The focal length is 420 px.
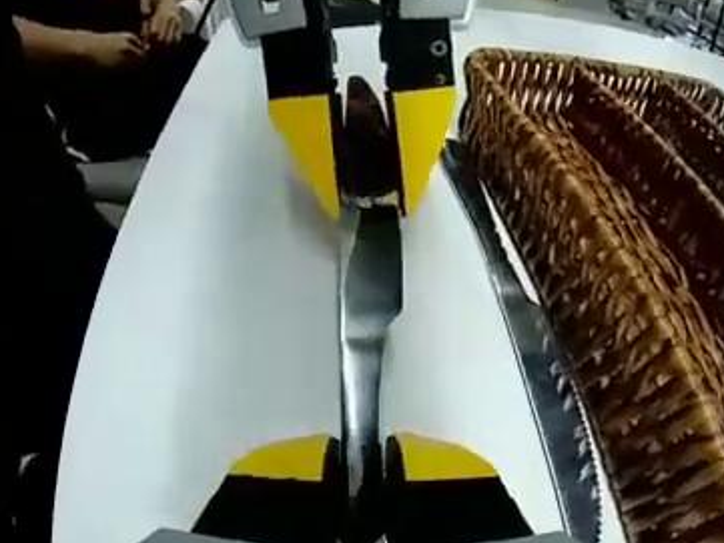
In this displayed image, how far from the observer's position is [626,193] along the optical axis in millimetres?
204

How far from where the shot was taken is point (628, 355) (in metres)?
0.110

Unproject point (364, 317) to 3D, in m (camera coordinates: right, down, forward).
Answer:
(0.001, 0.015, 0.137)

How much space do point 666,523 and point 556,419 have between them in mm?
58

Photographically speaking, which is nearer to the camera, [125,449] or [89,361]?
[125,449]

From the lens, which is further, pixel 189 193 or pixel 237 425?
pixel 189 193

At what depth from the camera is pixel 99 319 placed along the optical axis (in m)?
0.160

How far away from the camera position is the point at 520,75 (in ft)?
0.782

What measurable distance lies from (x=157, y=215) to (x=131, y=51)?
0.629 m

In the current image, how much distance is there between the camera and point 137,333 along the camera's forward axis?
156mm

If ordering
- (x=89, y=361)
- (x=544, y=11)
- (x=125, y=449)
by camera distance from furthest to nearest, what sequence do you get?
(x=544, y=11) > (x=89, y=361) > (x=125, y=449)

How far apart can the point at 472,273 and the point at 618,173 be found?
122 millimetres

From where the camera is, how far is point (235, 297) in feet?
0.555

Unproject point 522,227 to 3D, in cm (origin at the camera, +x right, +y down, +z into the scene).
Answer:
(7.2, -1.9, 17.9)

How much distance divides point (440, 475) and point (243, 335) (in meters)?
0.098

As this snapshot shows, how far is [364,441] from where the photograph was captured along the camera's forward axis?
12.3 cm

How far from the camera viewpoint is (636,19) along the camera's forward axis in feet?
12.167
